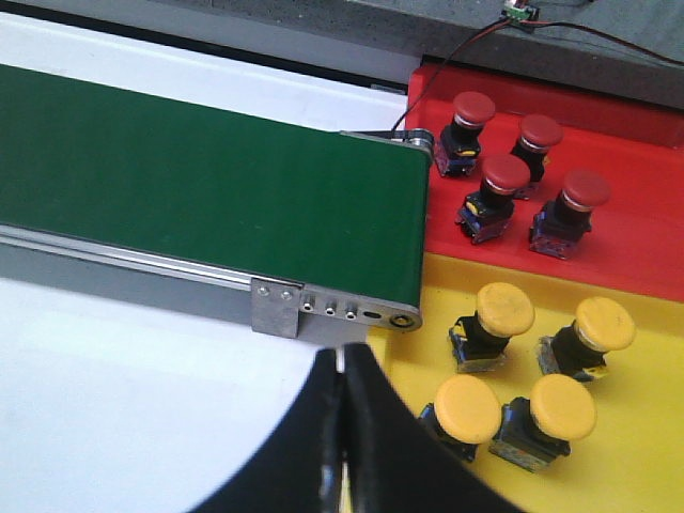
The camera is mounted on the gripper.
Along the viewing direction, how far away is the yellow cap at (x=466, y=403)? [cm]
29.9
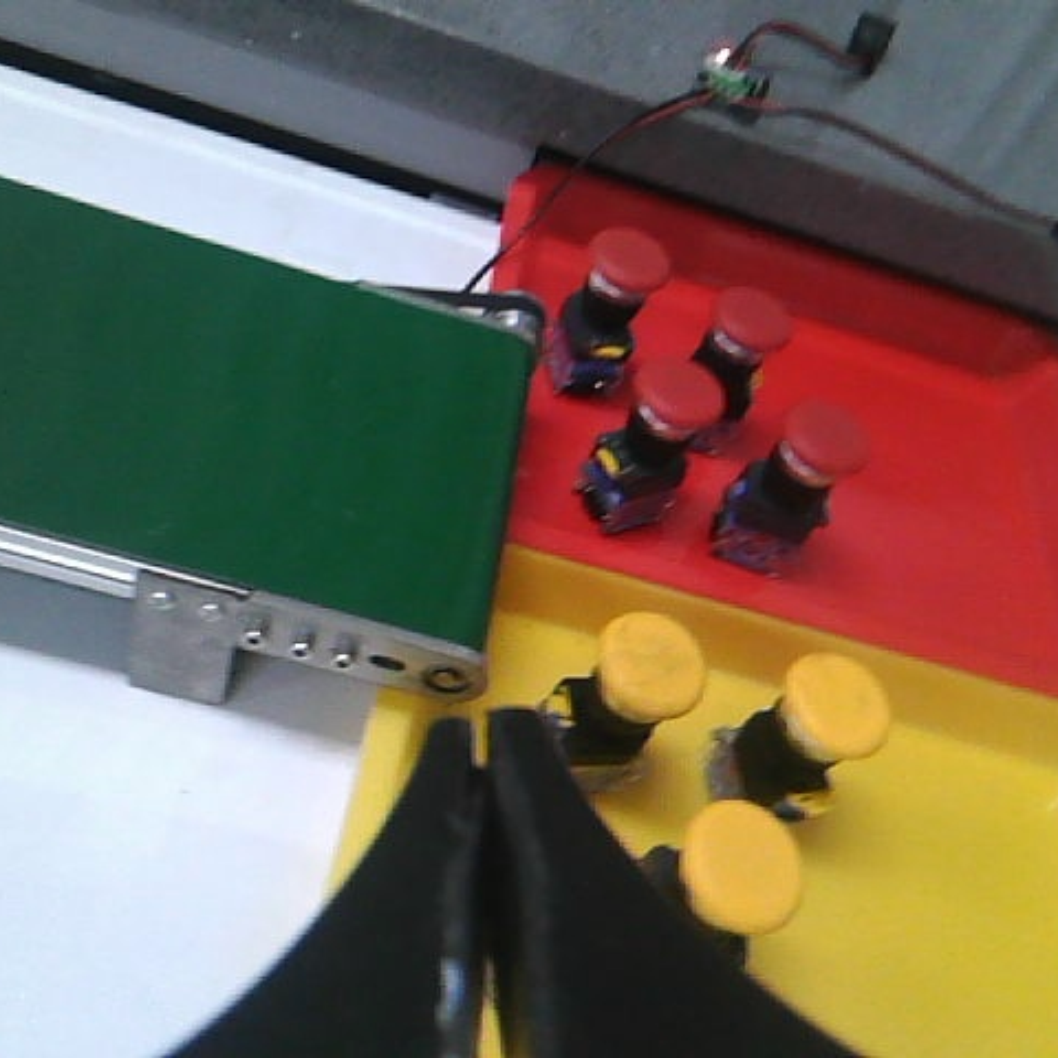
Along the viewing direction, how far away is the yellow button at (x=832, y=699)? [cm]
36.1
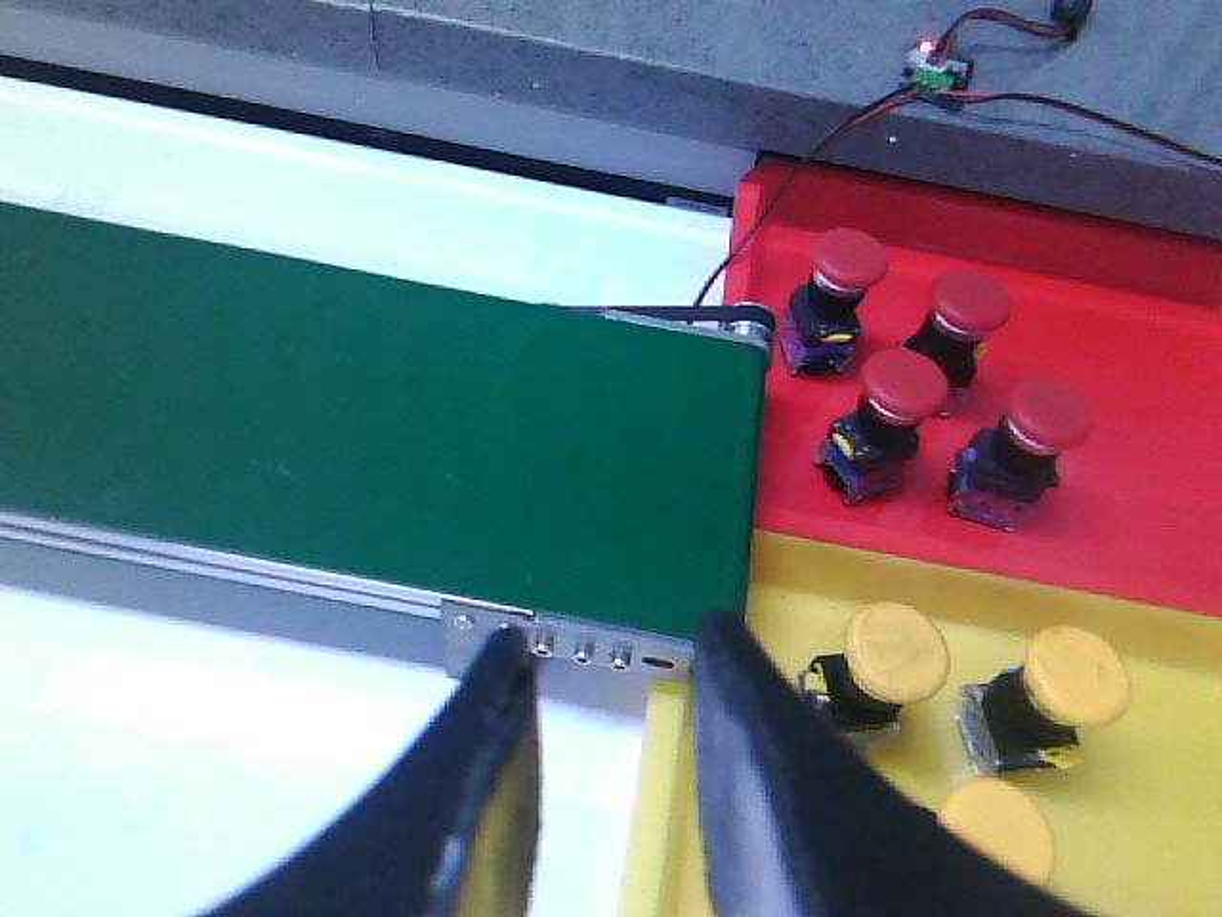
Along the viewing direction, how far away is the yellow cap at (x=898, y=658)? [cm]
33.7
